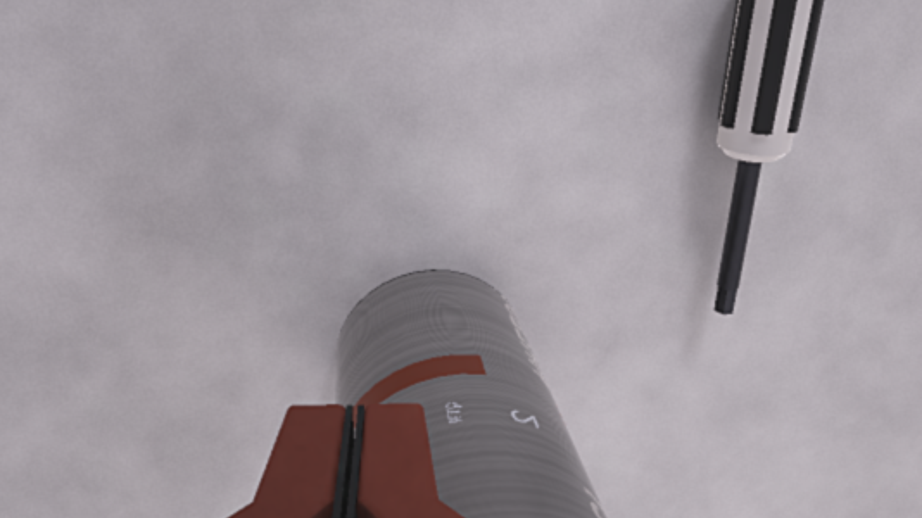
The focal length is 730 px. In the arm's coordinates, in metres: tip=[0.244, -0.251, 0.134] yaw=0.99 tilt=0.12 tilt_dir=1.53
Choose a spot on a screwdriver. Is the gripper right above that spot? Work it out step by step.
Screwdriver: pixel (764, 92)
Spot straight below the gripper: (347, 188)
Offset right in the image ≈ 0.123 m
Offset up in the image ≈ 0.034 m
Image right, in the arm's axes = (cos(yaw), sin(yaw)) = (cos(0.99), sin(0.99)) = (0.549, 0.836)
Image up, in the arm's axes = (-sin(yaw), cos(yaw)) = (-0.836, 0.549)
Move = offset right × image right + offset up × image up = 0.123 × (0.549, 0.836) + 0.034 × (-0.836, 0.549) = (0.039, 0.121) m
New position = tip + move = (0.244, -0.251) + (0.039, 0.121) = (0.283, -0.130) m
Distance to move = √(0.039² + 0.121²) = 0.127 m
Lined up (within 0.02 m)? 0.127 ≥ 0.02, so no
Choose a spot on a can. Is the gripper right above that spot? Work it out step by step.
Can: pixel (487, 429)
Spot straight below the gripper: (347, 188)
Offset right in the image ≈ 0.031 m
Offset up in the image ≈ -0.029 m
Image right, in the arm's axes = (cos(yaw), sin(yaw)) = (cos(0.99), sin(0.99)) = (0.549, 0.836)
Image up, in the arm's axes = (-sin(yaw), cos(yaw)) = (-0.836, 0.549)
Move = offset right × image right + offset up × image up = 0.031 × (0.549, 0.836) + (-0.029) × (-0.836, 0.549) = (0.041, 0.010) m
New position = tip + move = (0.244, -0.251) + (0.041, 0.010) = (0.285, -0.241) m
Distance to move = √(0.041² + 0.010²) = 0.042 m
Lined up (within 0.02 m)? 0.042 ≥ 0.02, so no
